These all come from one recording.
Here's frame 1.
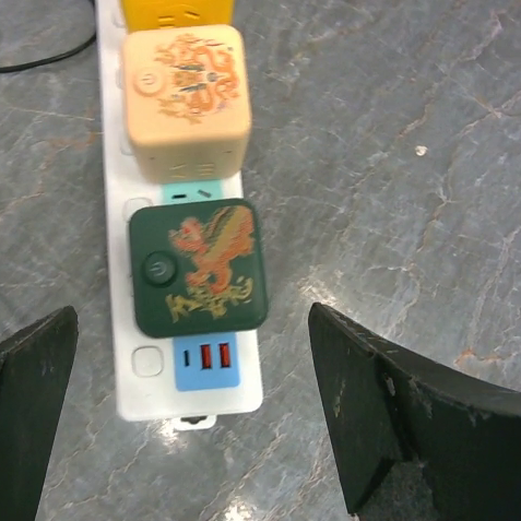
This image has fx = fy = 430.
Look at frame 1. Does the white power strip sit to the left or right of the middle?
left
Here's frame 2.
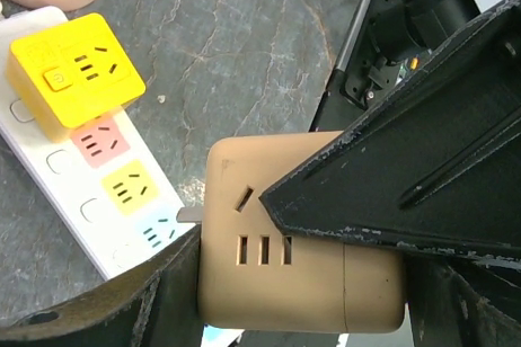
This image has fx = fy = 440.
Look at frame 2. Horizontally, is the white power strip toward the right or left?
left
